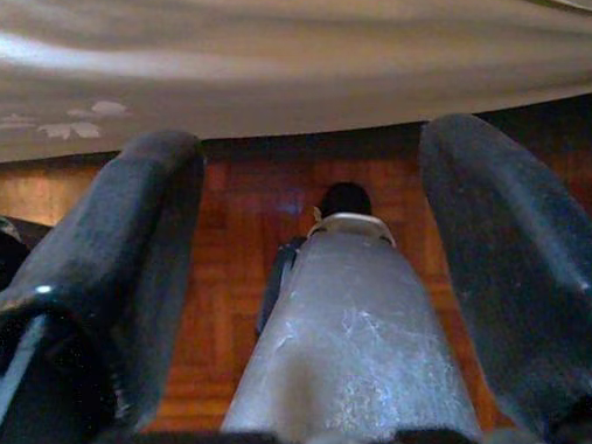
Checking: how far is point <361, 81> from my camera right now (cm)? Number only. 26.6
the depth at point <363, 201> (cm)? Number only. 61.7
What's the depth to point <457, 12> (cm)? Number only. 21.8
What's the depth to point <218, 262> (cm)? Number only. 68.7
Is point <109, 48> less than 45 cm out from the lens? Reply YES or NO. YES
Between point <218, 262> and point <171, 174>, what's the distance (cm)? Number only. 62.6
